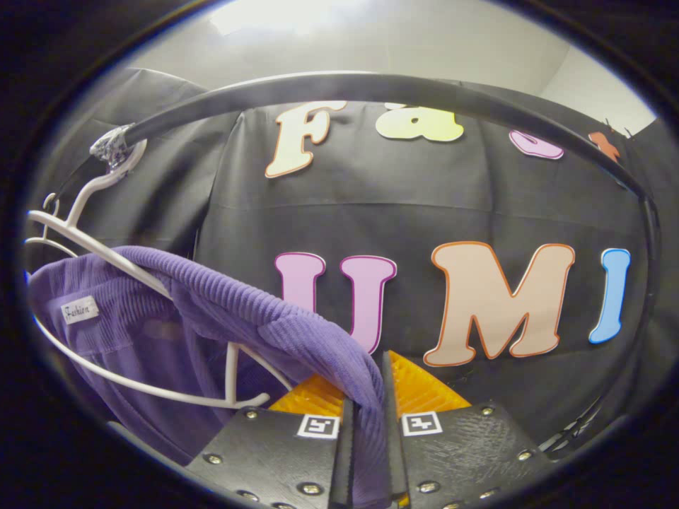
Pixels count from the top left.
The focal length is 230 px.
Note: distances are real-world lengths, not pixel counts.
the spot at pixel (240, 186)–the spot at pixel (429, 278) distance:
26.0 inches
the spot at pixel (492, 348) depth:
14.3 inches
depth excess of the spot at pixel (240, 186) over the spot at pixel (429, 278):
9.9 inches
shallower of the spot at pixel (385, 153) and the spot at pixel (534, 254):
the spot at pixel (534, 254)
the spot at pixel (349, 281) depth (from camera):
19.7 inches
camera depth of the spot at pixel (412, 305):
17.2 inches
